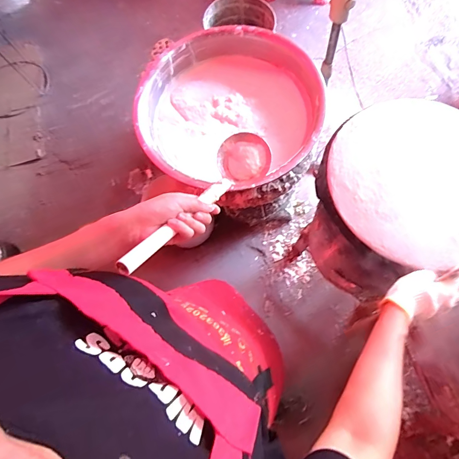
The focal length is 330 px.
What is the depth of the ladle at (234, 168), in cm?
49.4
